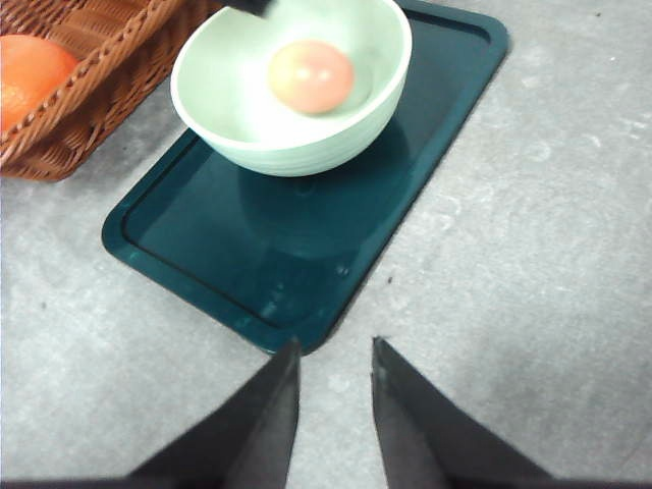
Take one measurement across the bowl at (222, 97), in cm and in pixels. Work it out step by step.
Actual size: about 12.3 cm
Edge pixels: (171, 88), (402, 88)
Size in the image = 402 - 171 = 231 px
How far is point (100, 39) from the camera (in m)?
0.389
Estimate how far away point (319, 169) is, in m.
0.247
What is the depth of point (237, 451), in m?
0.072
